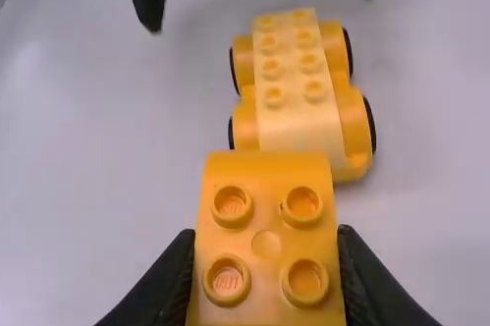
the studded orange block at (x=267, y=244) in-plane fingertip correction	right 0.0 cm, up 1.1 cm
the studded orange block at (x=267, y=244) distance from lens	8.3 cm
